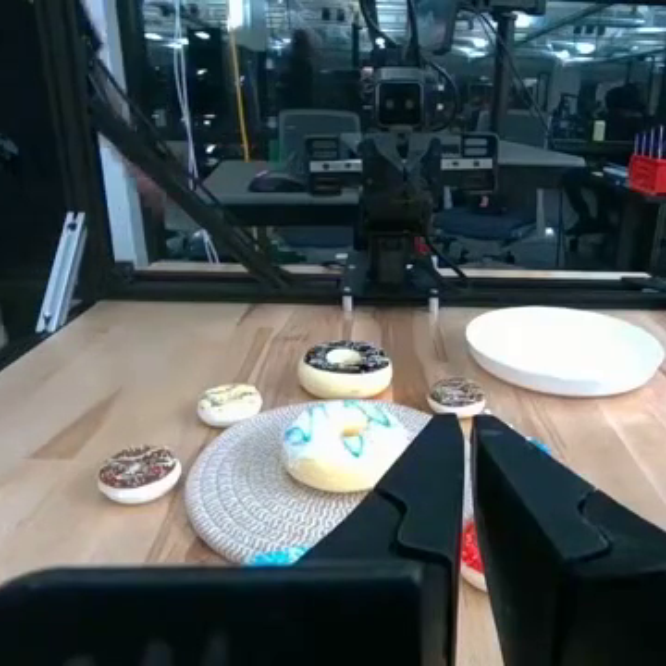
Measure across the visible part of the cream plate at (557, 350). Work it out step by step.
Actual span ≈ 17.4 cm
Opposite edges: (472, 351), (663, 351)
Span in pixels = 663 − 472 = 191 px
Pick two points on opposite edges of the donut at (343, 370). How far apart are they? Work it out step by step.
Actual span ≈ 8.0 cm
Opposite edges: (298, 370), (391, 370)
Span in pixels = 391 − 298 = 93 px
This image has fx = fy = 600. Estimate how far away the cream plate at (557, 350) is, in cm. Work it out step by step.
Distance from the camera = focal length × actual span ÷ span in pixels = 600 × 17.4 ÷ 191 = 54.7 cm
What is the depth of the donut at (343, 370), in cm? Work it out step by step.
Distance from the camera = focal length × actual span ÷ span in pixels = 600 × 8.0 ÷ 93 = 51.6 cm
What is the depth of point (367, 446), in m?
0.379
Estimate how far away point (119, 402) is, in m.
0.500
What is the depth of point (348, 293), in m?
0.732
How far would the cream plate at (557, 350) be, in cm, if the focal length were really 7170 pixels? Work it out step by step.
Distance from the camera = focal length × actual span ÷ span in pixels = 7170 × 17.4 ÷ 191 = 653.2 cm
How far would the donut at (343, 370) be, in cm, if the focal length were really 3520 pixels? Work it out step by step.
Distance from the camera = focal length × actual span ÷ span in pixels = 3520 × 8.0 ÷ 93 = 302.8 cm
